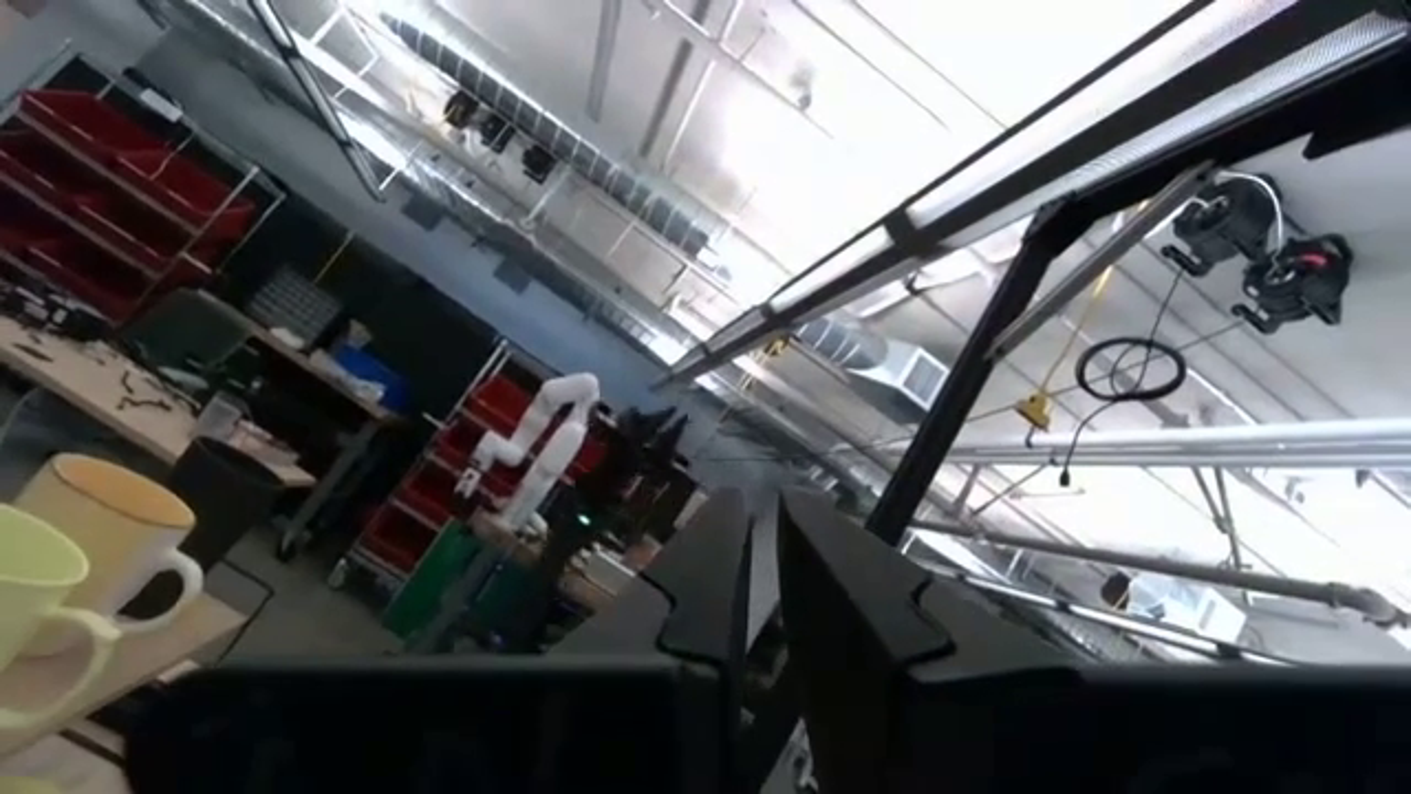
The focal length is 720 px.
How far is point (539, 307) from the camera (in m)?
4.959
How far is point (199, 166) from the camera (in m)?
4.406
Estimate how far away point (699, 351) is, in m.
4.787
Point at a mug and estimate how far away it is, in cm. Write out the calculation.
Position in the image: (104, 506)
Edge pixels: (41, 469), (182, 610)
Span in pixels = √((182 - 41)² + (610 - 469)²) = 199 px
True span ≈ 11.6 cm
Distance = focal length · true span / span in pixels = 720 · 11.6 / 199 = 42.0 cm
